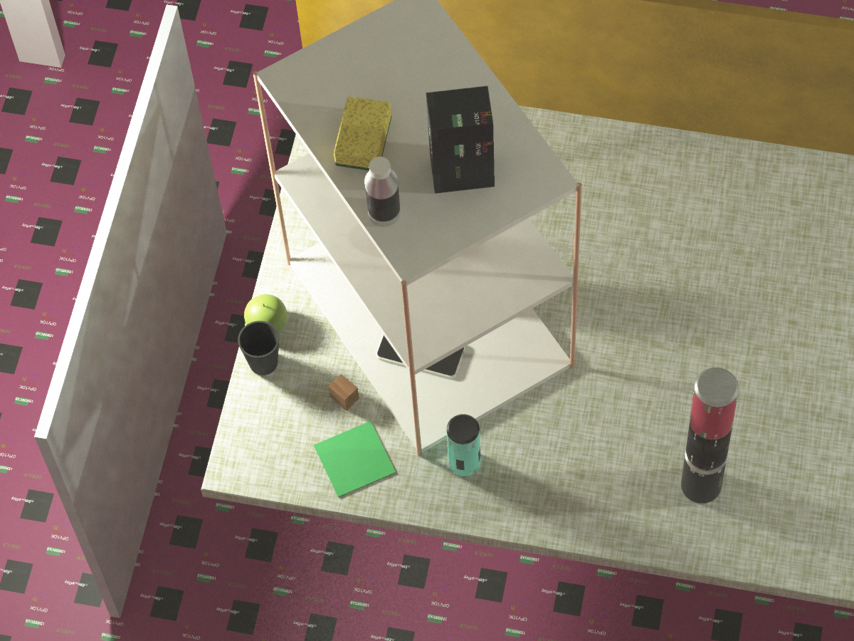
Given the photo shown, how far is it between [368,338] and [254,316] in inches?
7.74

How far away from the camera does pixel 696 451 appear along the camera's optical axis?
3722mm

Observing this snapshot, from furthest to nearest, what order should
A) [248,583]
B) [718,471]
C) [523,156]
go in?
[248,583]
[718,471]
[523,156]

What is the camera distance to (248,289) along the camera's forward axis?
486.6 centimetres

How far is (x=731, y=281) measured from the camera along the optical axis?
13.345ft

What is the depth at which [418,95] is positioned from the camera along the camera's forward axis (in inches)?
140.65

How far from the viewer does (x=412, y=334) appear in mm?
3704

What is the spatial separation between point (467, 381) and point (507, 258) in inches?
11.88

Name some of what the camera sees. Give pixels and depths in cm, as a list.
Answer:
- block [344,392]: 394.9 cm
- tile [354,459]: 393.3 cm

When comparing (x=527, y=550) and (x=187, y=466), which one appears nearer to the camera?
(x=527, y=550)

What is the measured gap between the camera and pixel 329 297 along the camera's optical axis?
406.6 cm

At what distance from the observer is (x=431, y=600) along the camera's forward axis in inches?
178.47

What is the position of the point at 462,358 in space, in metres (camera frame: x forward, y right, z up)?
(4.002, 0.060, -0.064)

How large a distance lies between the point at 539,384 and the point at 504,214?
58.2 cm

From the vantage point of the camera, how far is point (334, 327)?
4039 millimetres

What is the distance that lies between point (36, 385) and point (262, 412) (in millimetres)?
944

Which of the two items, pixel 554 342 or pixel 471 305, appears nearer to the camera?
pixel 471 305

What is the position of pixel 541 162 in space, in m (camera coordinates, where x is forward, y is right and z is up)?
(3.509, 0.168, 0.232)
